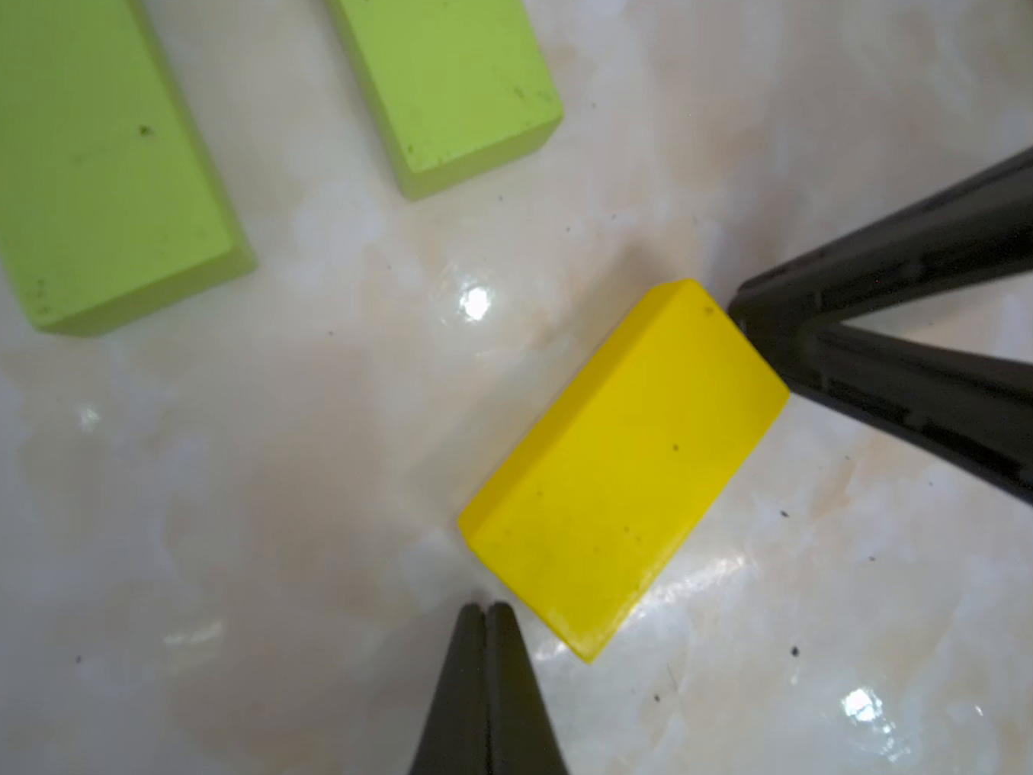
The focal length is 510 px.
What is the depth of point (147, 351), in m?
0.088
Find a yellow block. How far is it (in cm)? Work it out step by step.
Location: (604, 487)
Edge pixels: (518, 595), (740, 333)
Apparent span = √((740 − 518)² + (595 − 333)²) = 343 px
Real span ≈ 5.8 cm
Distance = focal length × real span ÷ apparent span = 510 × 5.8 ÷ 343 = 8.6 cm
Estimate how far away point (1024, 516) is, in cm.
12.6
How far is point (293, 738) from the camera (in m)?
0.091
